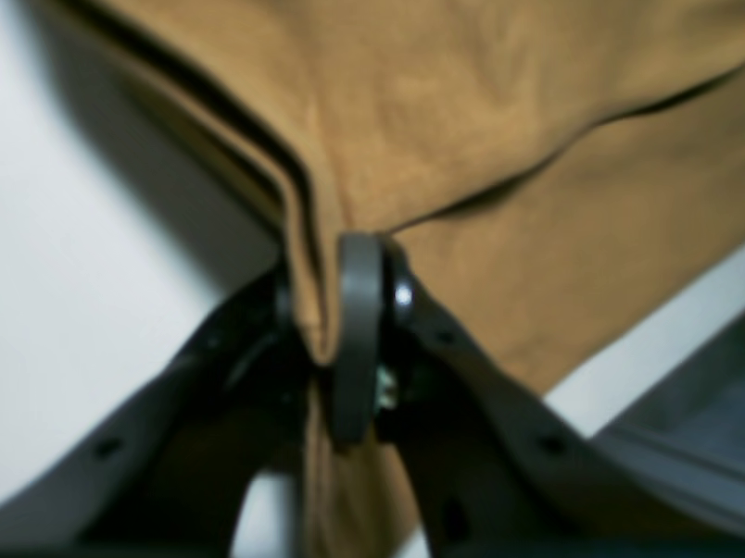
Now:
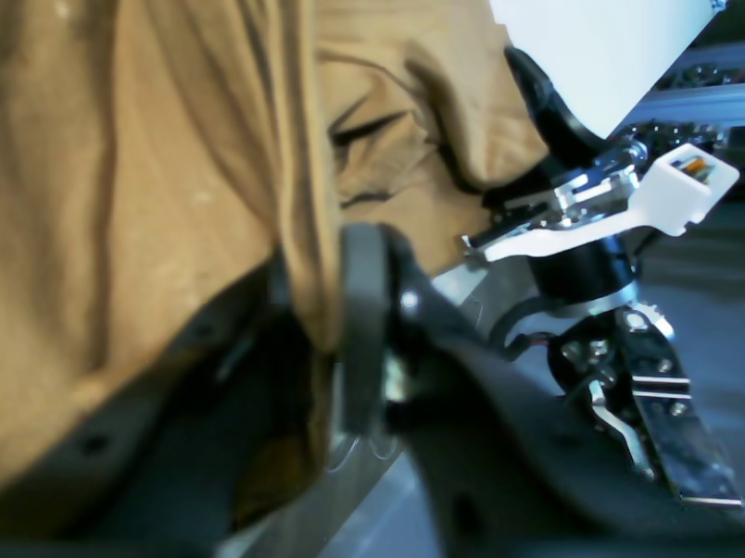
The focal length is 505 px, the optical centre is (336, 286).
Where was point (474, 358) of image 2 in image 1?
on the gripper
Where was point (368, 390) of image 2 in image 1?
on the gripper
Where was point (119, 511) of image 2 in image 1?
on the gripper
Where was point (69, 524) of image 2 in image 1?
on the gripper
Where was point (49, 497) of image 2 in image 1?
on the gripper
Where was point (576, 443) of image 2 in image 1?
on the gripper
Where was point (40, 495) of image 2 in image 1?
on the gripper
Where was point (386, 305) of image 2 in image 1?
on the gripper
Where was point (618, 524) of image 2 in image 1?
on the gripper
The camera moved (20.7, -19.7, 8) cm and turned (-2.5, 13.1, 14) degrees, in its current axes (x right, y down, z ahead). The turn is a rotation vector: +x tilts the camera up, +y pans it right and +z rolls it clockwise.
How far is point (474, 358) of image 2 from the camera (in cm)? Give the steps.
Match in image 1: it moves with the camera, so can't triangulate
Depth ≈ 8.0 cm
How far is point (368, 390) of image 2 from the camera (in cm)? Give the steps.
Match in image 1: it moves with the camera, so can't triangulate
Depth ≈ 9.9 cm
